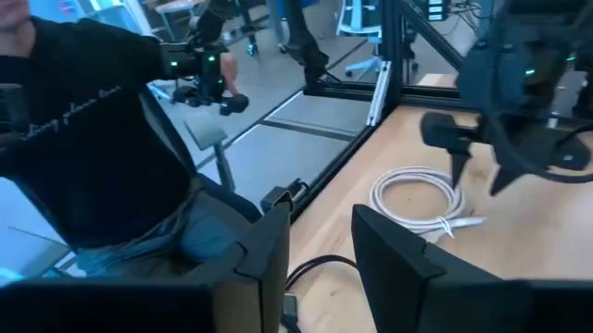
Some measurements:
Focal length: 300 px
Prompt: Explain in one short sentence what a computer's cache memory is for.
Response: Cache memory keeps frequently used data close to the processor so it can be reached faster.

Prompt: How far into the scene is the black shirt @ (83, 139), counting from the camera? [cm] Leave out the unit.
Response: 67.6

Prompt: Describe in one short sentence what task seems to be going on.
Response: A robot seems to be handling or reaching for a coiled cable on a table.

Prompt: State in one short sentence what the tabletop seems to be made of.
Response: The tabletop seems to be made of light-coloured wood.

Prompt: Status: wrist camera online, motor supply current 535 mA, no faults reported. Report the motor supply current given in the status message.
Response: 535 mA

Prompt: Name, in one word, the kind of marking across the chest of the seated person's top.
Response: Text

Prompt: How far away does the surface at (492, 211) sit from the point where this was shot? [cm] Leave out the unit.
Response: 42.7

